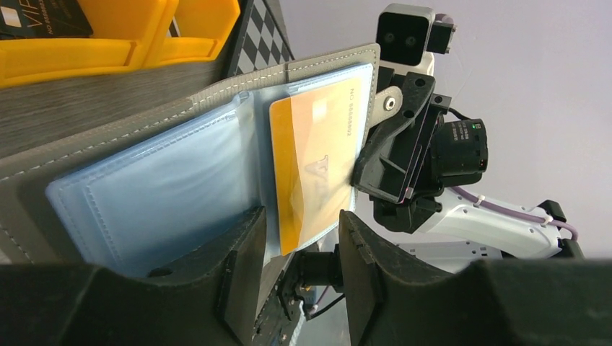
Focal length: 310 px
1. If the photo is rotated 90 degrees clockwise, which ends up farther right: the black card at (32, 18) or the orange credit card at (315, 120)?
A) the orange credit card
B) the black card
B
2. With a gradient filter shading the upper part of the frame, which of the black card at (32, 18) or the orange credit card at (315, 120) receives heavier shading?
A) the orange credit card
B) the black card
B
3. To crop away whatever lies beyond the orange credit card at (315, 120), on the side opposite the black card at (32, 18), which edge of the image would you trim, left or right?
A) left
B) right
B
4. To get the orange credit card at (315, 120) sliding toward the black card at (32, 18), which side of it do I hit, right or left, camera view?
A) right
B) left
A
